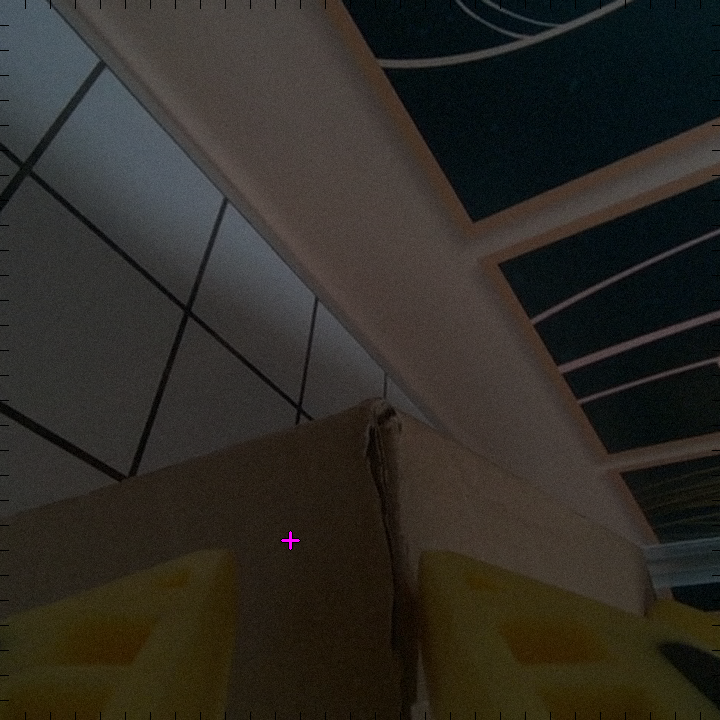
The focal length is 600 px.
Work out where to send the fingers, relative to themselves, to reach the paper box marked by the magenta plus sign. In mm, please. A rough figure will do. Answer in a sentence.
The displacement from the fingertips to the paper box marked by the magenta plus sign in the end-effector frame is 6 mm to the left, 1 mm up and 8 mm forward.
